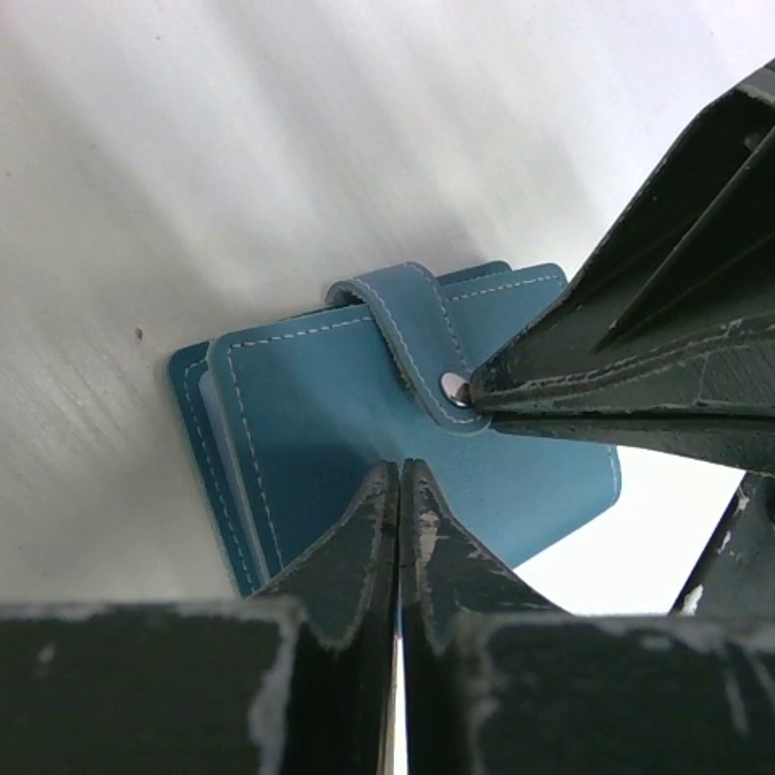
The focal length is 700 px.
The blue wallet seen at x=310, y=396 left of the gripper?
yep
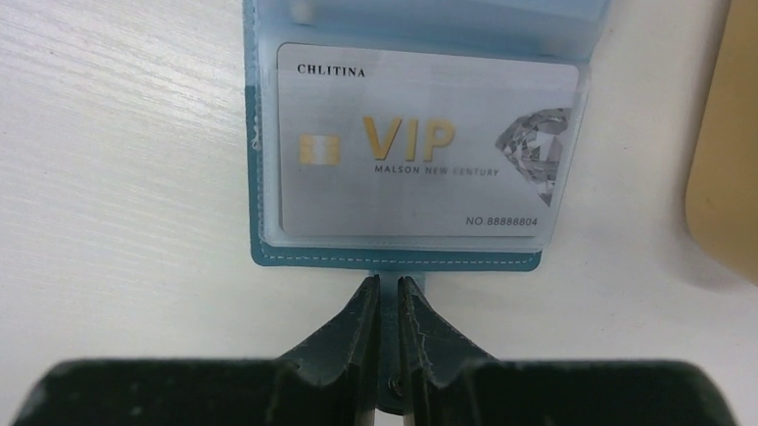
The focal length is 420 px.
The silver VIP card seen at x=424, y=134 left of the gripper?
nope
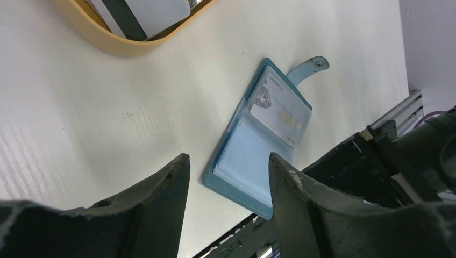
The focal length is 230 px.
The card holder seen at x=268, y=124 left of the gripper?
nope
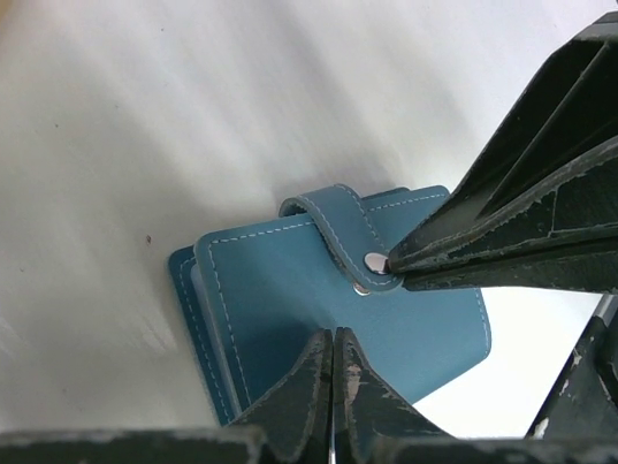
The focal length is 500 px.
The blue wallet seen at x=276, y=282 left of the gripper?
yep
